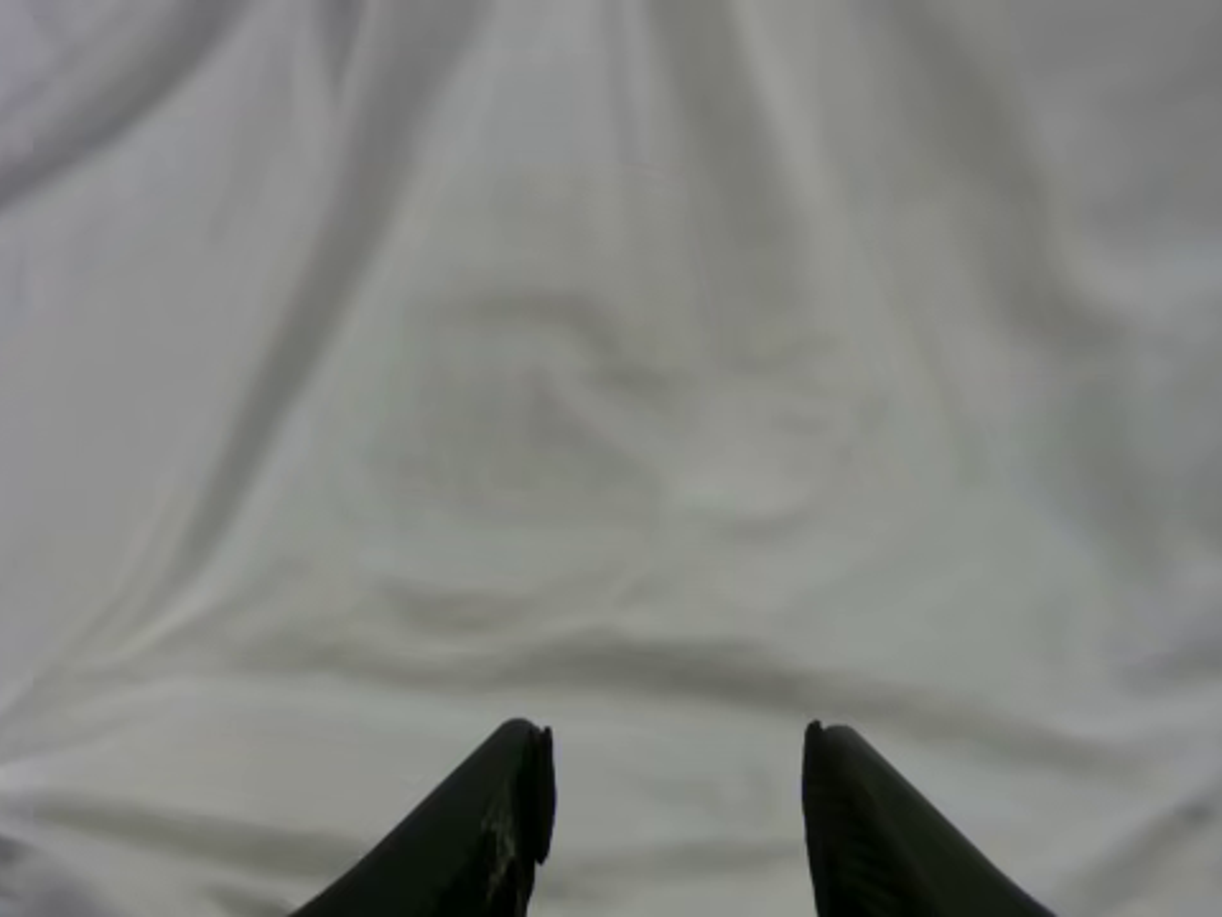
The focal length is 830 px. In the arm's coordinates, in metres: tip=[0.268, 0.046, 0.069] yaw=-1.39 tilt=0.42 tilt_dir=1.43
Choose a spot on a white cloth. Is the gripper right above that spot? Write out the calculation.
White cloth: pixel (665, 373)
Spot straight below the gripper: (836, 520)
Error right in the picture ≈ -0.038 m
Error up in the picture ≈ 0.027 m
Picture right, in the arm's axes = (cos(yaw), sin(yaw)) = (cos(-1.39), sin(-1.39)) = (0.180, -0.984)
Picture up, in the arm's axes = (-sin(yaw), cos(yaw)) = (0.984, 0.180)
Move = error right * picture right + error up * picture up = -0.038 * (0.180, -0.984) + 0.027 * (0.984, 0.180) = (0.020, 0.042) m
Goal = tip + move = (0.268, 0.046) + (0.020, 0.042) = (0.288, 0.088) m
Distance to move = sqrt(0.020^2 + 0.042^2) = 0.047 m
Lined up (within 0.02 m)? 0.047 >= 0.02, so no
